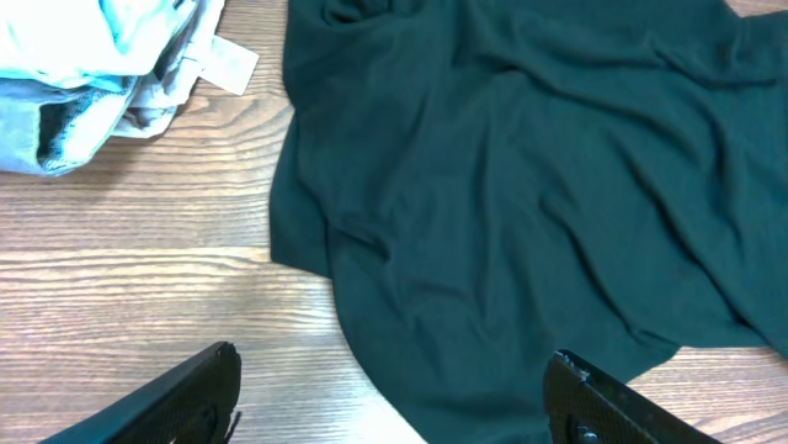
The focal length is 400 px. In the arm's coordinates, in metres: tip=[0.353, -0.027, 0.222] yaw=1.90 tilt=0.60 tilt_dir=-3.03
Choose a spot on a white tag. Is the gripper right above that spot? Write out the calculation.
White tag: pixel (230, 63)
Where the gripper would land: (352, 303)
Gap right in the picture ≈ -0.103 m
Gap up in the picture ≈ 0.191 m
Picture right, in the arm's axes = (cos(yaw), sin(yaw)) = (cos(1.90), sin(1.90)) = (-0.323, 0.946)
Picture up, in the arm's axes = (-sin(yaw), cos(yaw)) = (-0.946, -0.323)
Move = gap right * picture right + gap up * picture up = -0.103 * (-0.323, 0.946) + 0.191 * (-0.946, -0.323) = (-0.147, -0.159) m
New position = tip + move = (0.353, -0.027) + (-0.147, -0.159) = (0.206, -0.186) m
Length of the move = sqrt((-0.147)^2 + (-0.159)^2) = 0.217 m
Lined up (within 0.02 m)? 0.217 >= 0.02, so no
